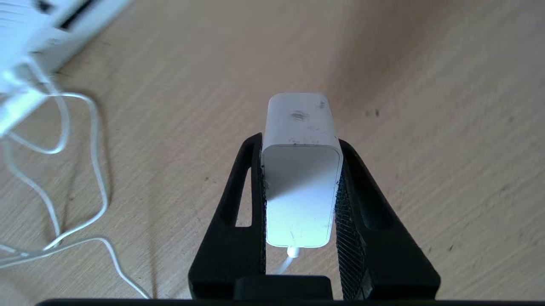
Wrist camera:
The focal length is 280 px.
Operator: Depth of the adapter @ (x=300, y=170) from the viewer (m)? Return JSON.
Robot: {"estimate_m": 0.102}
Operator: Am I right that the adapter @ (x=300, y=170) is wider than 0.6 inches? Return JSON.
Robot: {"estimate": true}
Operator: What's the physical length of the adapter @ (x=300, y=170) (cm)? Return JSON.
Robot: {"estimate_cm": 7.1}
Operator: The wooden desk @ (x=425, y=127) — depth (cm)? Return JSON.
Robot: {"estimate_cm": 18.6}
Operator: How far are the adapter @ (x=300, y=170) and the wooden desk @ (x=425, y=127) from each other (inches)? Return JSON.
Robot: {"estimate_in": 5.0}
